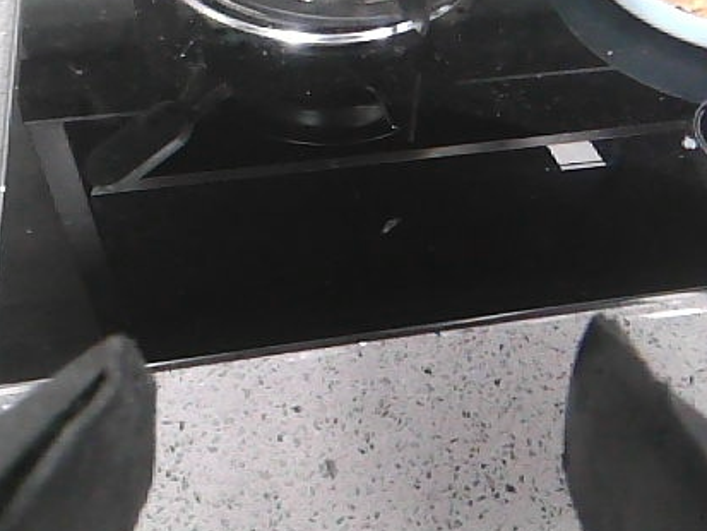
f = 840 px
[INFO] viewer distance to the spot at (x=589, y=442): 11.0 centimeters
[INFO] deeper of the spot at (x=372, y=360) and the spot at (x=550, y=168): the spot at (x=550, y=168)
[INFO] the spot at (x=57, y=244) z distance from camera: 31.9 centimeters
[INFO] distance the spot at (x=437, y=381) to the spot at (x=57, y=244): 15.0 centimeters
[INFO] the spot at (x=276, y=389) z distance from camera: 29.1 centimeters
[INFO] 3D distance between the spot at (x=550, y=168) and the spot at (x=372, y=360): 11.8 centimeters
